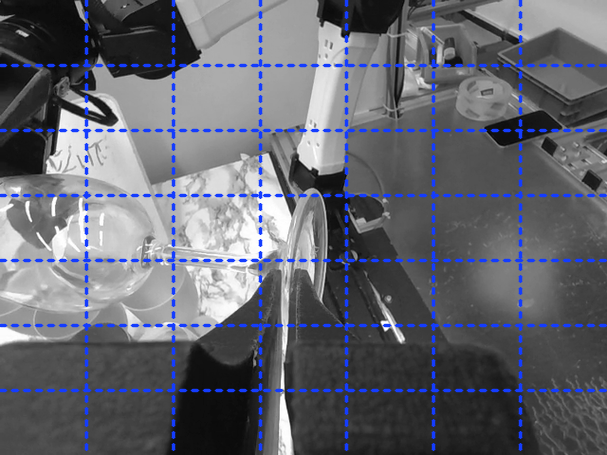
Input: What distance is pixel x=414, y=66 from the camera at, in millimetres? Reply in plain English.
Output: Estimated at 952 mm.
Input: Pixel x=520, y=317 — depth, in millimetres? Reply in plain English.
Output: 529 mm, roughly.
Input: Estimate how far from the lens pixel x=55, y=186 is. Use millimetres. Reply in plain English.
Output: Maybe 180 mm.
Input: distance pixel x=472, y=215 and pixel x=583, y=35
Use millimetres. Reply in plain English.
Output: I get 2308 mm.
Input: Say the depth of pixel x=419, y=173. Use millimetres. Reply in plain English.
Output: About 743 mm.
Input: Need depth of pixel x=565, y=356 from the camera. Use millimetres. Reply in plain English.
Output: 488 mm from the camera.
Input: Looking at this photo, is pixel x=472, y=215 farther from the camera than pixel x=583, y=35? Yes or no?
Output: no
